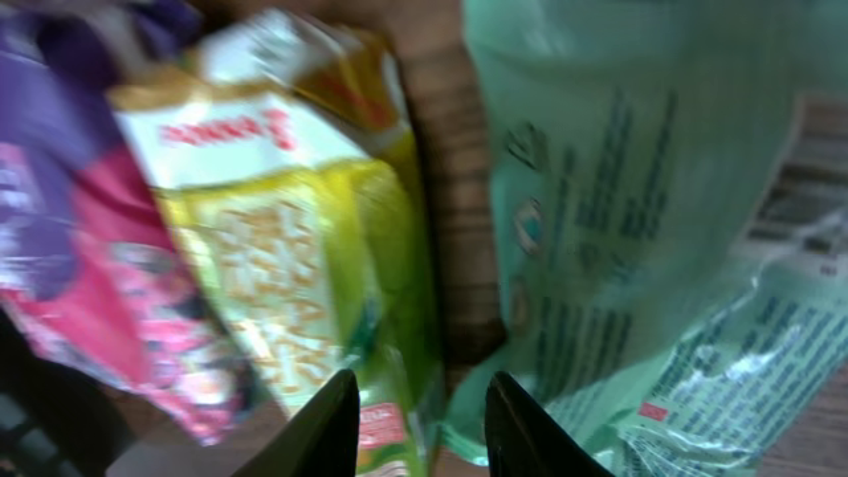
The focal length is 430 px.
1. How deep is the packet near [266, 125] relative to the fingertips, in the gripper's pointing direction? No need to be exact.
Along the gripper's pointing direction, the packet near [266, 125] lies ahead of the fingertips by 2cm.
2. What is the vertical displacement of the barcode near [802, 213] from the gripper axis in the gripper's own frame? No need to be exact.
In the end effector frame, the vertical misalignment between the approach axis and the barcode near [802, 213] is 4cm up.
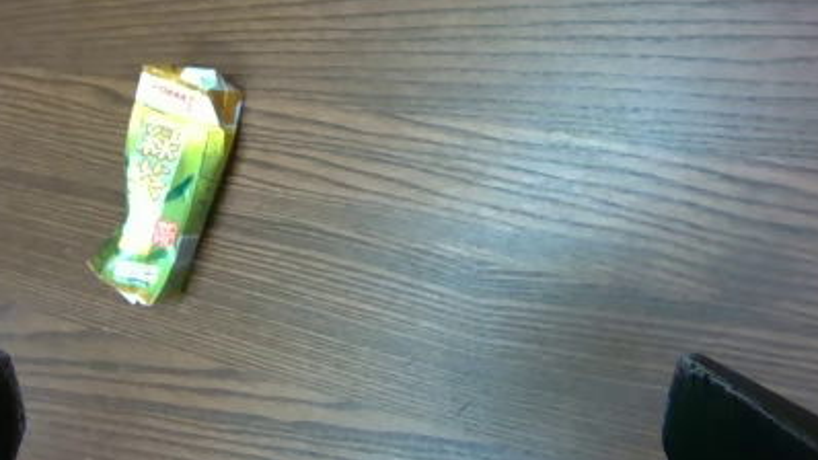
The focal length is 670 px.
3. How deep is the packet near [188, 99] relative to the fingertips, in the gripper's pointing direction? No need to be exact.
Along the gripper's pointing direction, the packet lies ahead of the fingertips by 29cm.
